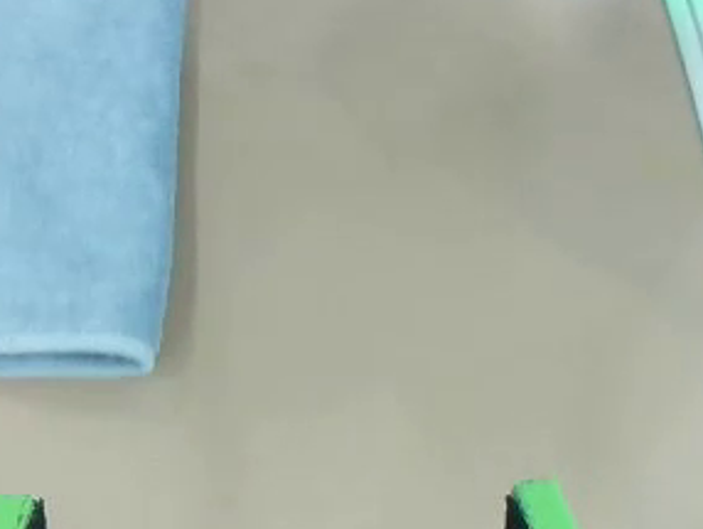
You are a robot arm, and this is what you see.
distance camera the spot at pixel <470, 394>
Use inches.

about 15.9 inches

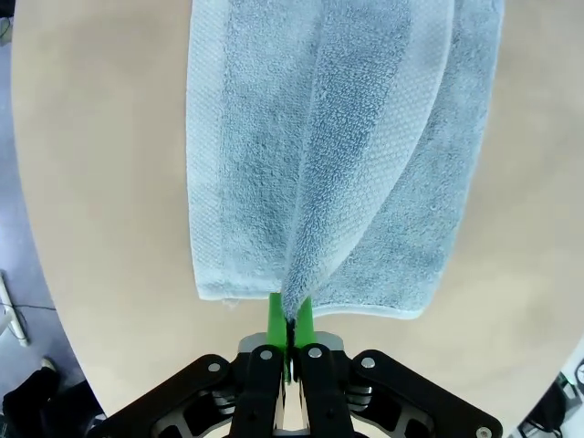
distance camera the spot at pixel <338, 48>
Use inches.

about 6.0 inches

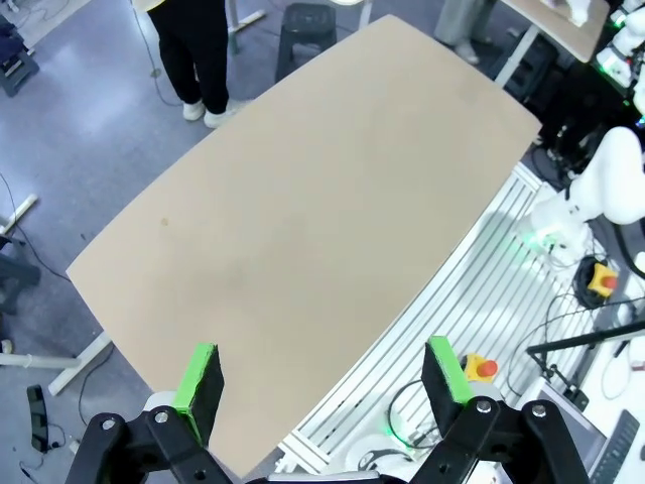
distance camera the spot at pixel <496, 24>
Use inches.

about 93.5 inches

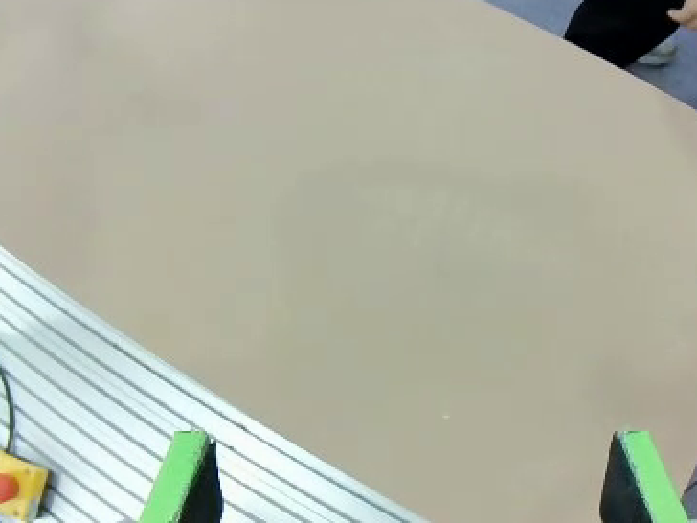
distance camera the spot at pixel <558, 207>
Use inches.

about 30.4 inches

